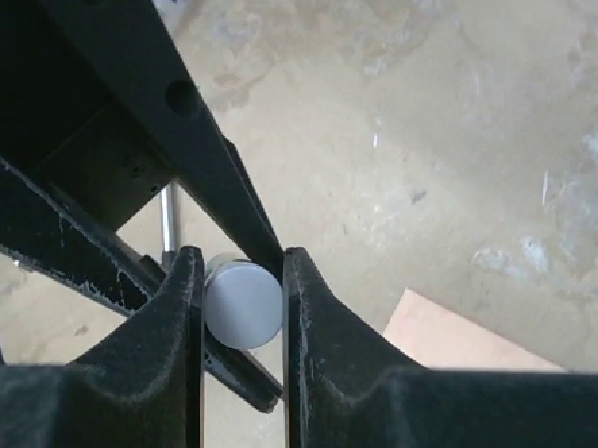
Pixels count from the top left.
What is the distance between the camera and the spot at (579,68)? 36.2 cm.
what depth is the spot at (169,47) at 13.2 cm.
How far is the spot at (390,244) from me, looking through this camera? 38.9 cm.
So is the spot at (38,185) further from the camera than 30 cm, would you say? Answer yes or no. No.
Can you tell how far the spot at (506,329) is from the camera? 34.4 cm.
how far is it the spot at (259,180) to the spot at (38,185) 32.1 cm.
